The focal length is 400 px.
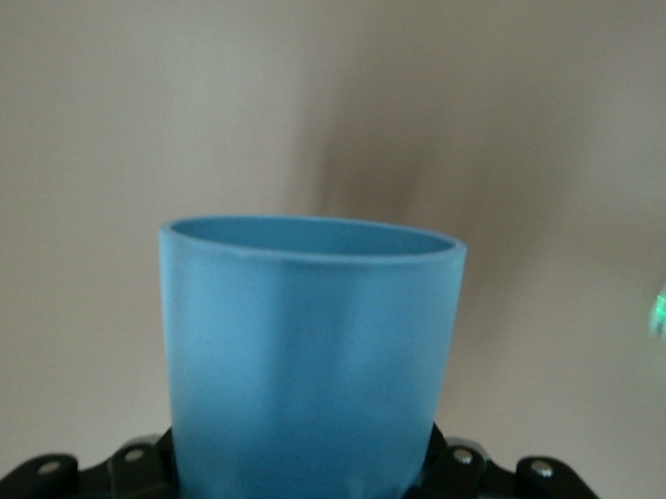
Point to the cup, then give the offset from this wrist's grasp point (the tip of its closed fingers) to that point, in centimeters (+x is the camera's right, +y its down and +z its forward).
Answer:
[312, 353], offset (0.5, -4.1, -7.8)

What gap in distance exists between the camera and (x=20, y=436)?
433 millimetres

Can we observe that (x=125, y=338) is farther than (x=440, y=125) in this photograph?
Yes

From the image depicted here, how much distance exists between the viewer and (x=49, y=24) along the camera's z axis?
0.319m

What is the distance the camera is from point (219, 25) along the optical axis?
1.096 feet

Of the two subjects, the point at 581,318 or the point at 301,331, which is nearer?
the point at 301,331

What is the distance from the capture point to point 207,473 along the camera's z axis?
9.6 cm

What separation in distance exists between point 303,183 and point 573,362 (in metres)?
0.397

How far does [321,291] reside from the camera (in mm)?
83

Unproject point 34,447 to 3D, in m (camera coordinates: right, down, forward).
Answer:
(-0.331, 0.213, 0.440)

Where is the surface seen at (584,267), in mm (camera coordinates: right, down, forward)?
(282, 15, 454)

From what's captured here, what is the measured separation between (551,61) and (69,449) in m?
0.645

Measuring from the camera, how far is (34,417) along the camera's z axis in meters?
0.428

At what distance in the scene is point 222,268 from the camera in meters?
0.082

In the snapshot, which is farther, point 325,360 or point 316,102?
point 316,102

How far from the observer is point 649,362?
509 millimetres

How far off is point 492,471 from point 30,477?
4.67 inches

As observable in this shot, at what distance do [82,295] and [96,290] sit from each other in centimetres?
1.4
